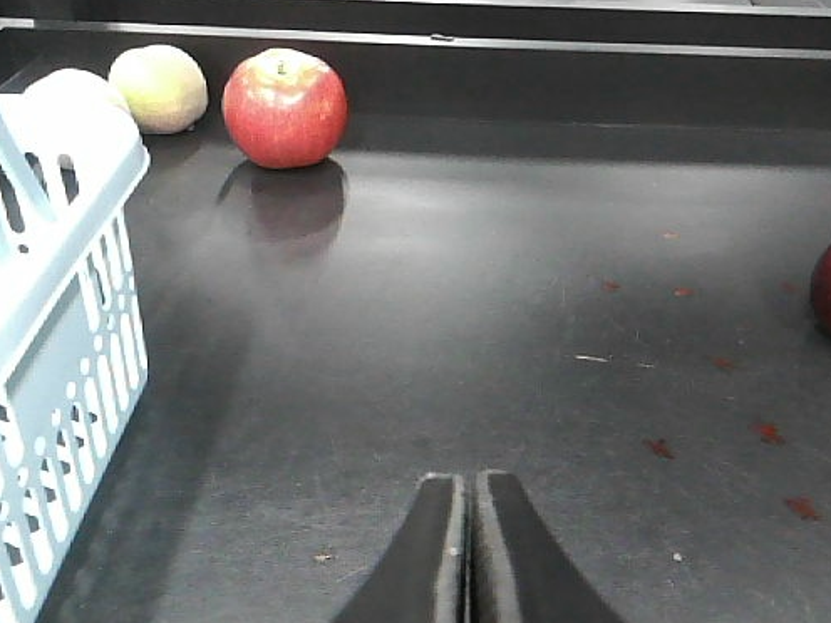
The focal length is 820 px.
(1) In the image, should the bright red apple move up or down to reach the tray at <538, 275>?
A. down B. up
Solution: A
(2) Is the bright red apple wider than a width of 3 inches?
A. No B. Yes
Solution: B
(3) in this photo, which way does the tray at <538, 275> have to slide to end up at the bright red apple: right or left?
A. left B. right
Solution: A
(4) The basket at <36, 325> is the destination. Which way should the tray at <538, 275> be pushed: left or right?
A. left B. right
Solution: A
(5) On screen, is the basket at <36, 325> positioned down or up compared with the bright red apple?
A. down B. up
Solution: A
